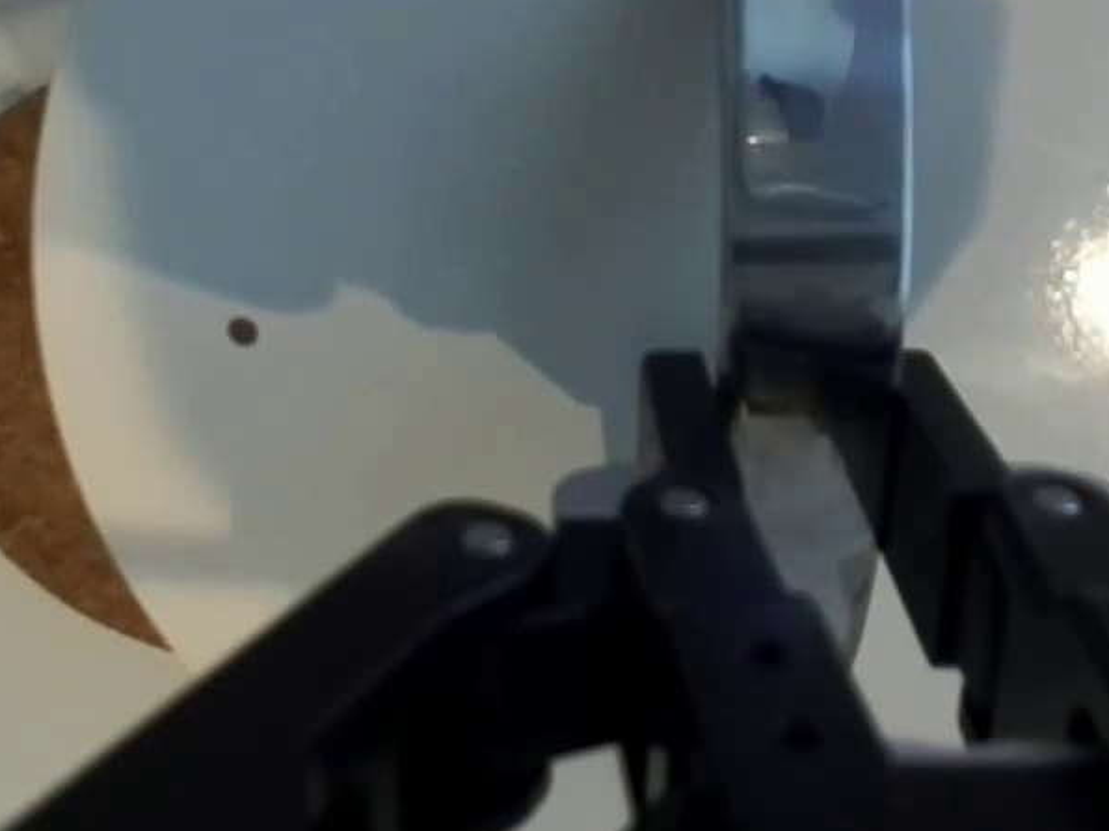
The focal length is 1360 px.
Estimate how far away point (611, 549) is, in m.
0.13
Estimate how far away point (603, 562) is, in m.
0.13
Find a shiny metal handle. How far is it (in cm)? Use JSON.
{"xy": [819, 75], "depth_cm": 15.5}
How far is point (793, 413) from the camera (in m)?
0.16
